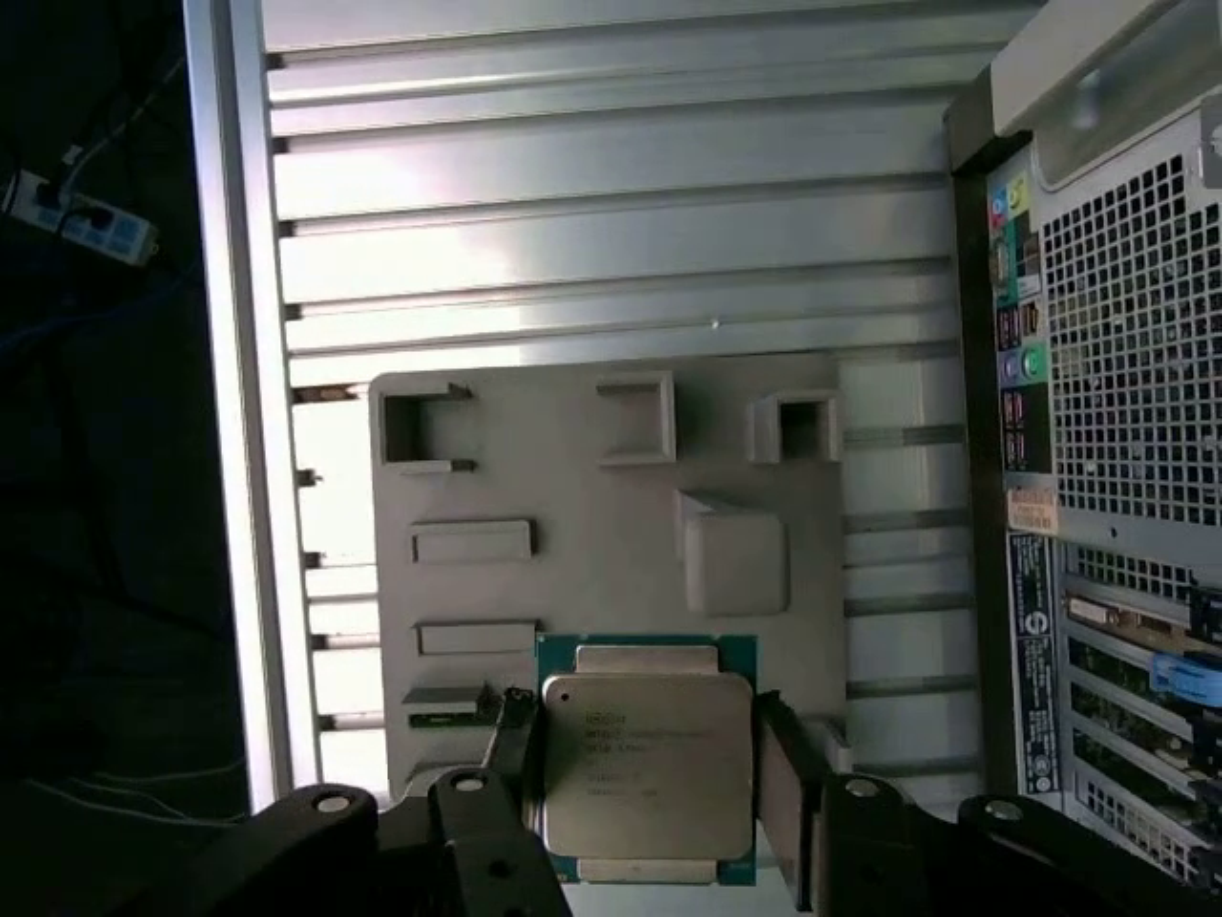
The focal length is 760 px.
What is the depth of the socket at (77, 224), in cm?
120.3
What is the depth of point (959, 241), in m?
0.333
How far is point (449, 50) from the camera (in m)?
0.355
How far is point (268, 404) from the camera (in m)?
0.360
